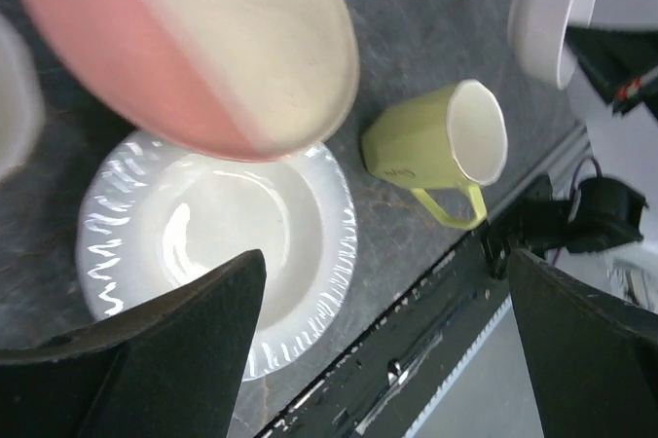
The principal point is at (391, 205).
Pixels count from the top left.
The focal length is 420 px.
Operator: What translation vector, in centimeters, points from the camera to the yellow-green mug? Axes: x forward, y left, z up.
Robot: (31.0, -3.6, 4.7)
